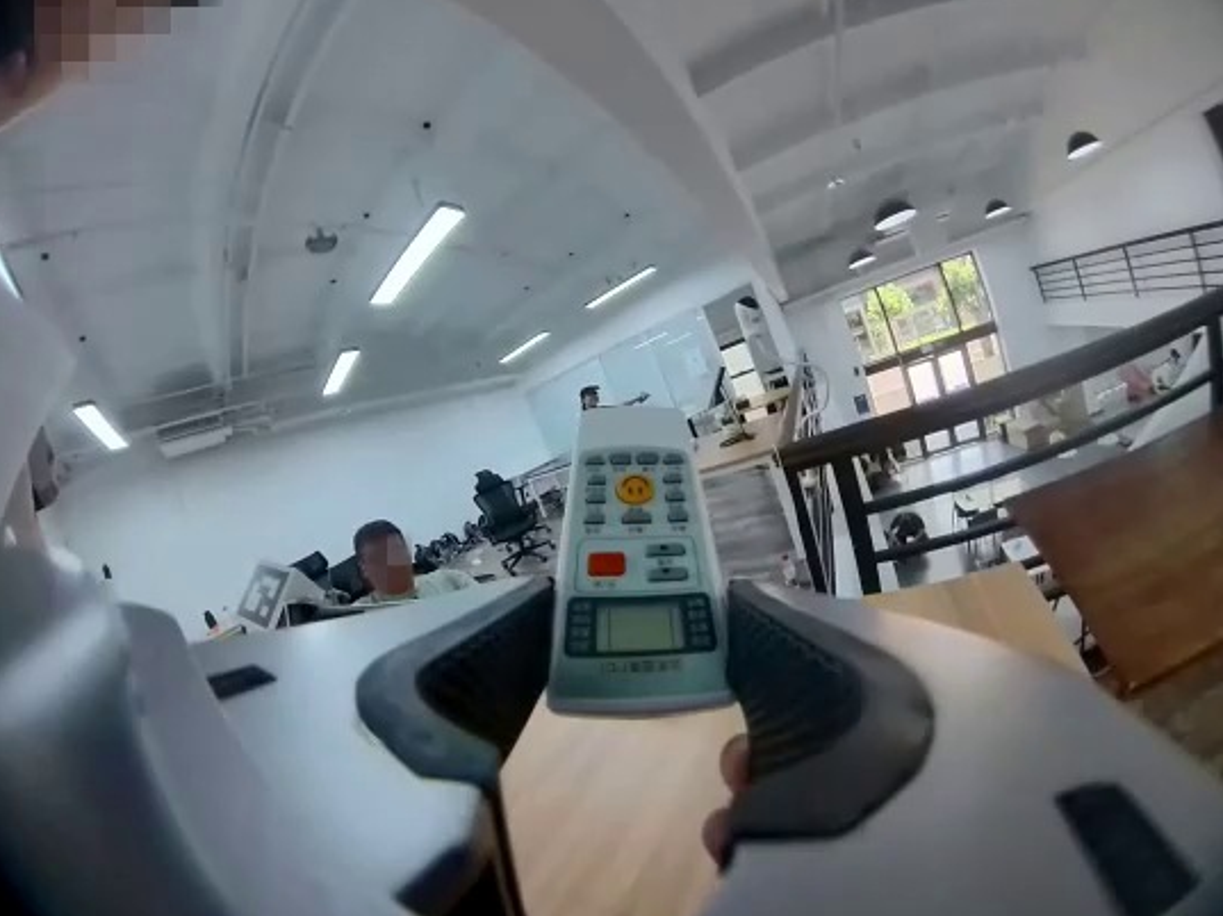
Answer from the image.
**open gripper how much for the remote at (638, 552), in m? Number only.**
0.051

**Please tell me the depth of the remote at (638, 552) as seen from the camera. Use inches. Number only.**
4.2

